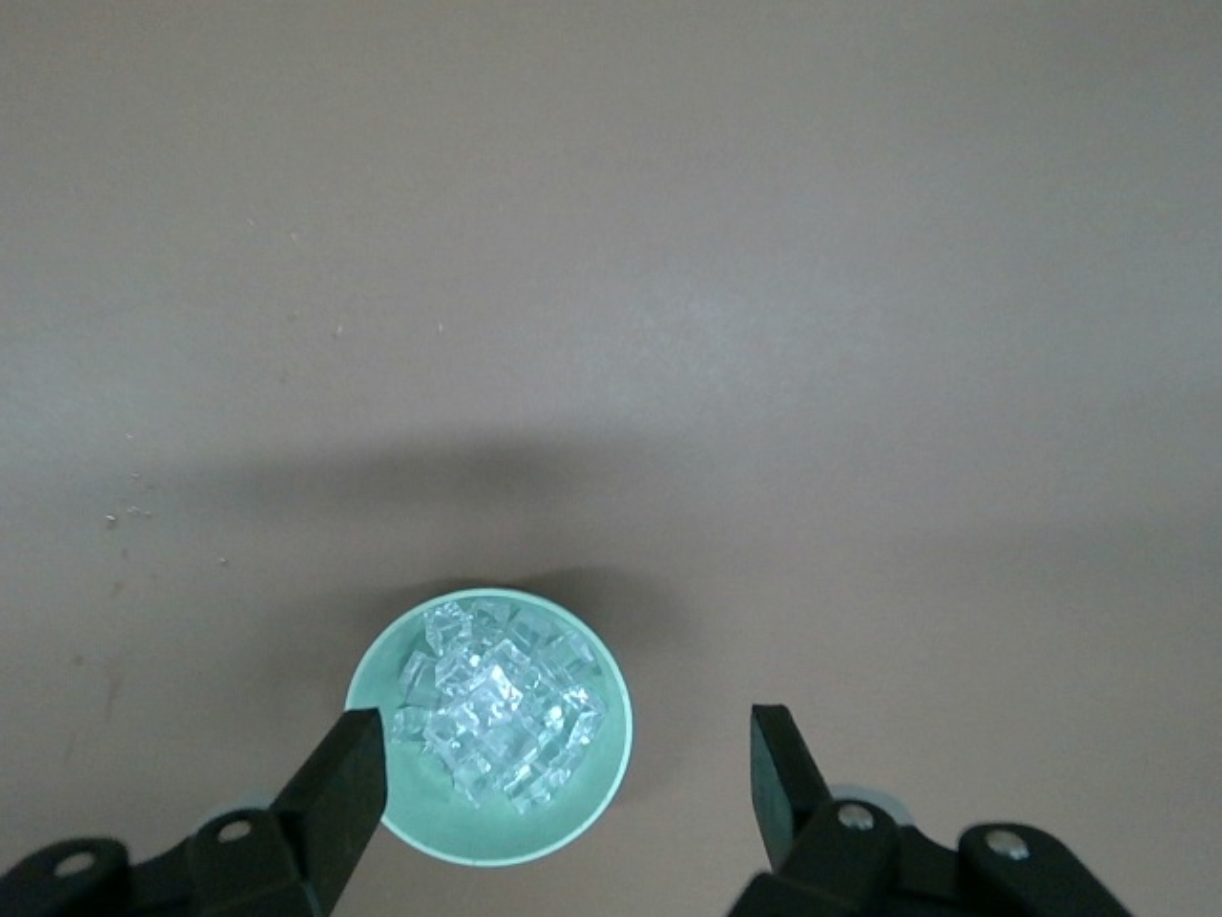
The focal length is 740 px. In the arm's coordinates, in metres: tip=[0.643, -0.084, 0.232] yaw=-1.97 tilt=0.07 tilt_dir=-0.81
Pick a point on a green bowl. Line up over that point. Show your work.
Green bowl: at (426, 812)
Going straight down, the gripper lands at: (579, 549)
Gap right in the picture ≈ -0.079 m
Gap up in the picture ≈ -0.124 m
Picture right, in the arm's axes = (cos(yaw), sin(yaw)) = (cos(-1.97), sin(-1.97)) = (-0.389, -0.921)
Picture up, in the arm's axes = (-sin(yaw), cos(yaw)) = (0.921, -0.389)
Move = gap right * picture right + gap up * picture up = -0.079 * (-0.389, -0.921) + (-0.124) * (0.921, -0.389) = (-0.083, 0.121) m
Target = tip + move = (0.643, -0.084) + (-0.083, 0.121) = (0.560, 0.037) m
Length of the move = sqrt((-0.083)^2 + 0.121^2) = 0.147 m
Lined up already (within 0.02 m)? 0.147 >= 0.02, so no
